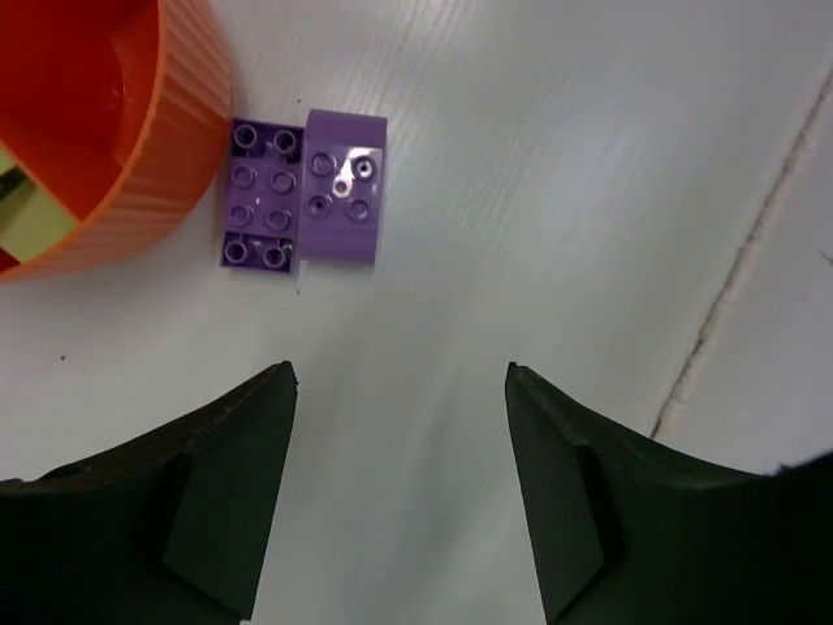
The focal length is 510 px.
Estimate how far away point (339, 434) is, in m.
0.253
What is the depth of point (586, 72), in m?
0.236
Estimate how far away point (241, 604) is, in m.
0.107
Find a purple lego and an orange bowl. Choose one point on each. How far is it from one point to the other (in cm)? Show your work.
Purple lego: at (340, 211), depth ≈ 20.0 cm
Orange bowl: at (117, 87), depth ≈ 19.2 cm
Difference across the image ≈ 9.5 cm
Depth difference = 20.0 − 19.2 = 0.8 cm
Straight-line distance = √(difference across the image² + depth difference²) = √(9.5² + 0.8²) = 9.5 cm
